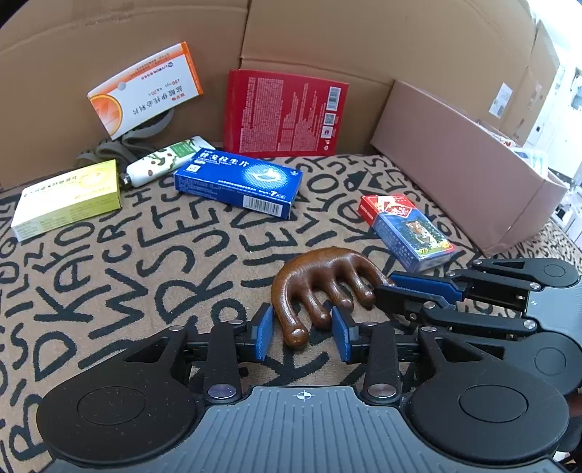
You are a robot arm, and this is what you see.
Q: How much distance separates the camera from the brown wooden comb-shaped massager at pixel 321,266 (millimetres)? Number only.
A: 178
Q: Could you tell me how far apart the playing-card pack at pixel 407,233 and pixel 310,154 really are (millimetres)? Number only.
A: 159
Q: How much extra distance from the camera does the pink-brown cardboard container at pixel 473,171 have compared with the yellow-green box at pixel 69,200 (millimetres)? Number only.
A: 90
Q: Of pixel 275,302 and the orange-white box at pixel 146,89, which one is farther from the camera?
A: orange-white box at pixel 146,89
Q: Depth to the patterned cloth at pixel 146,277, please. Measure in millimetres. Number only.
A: 162
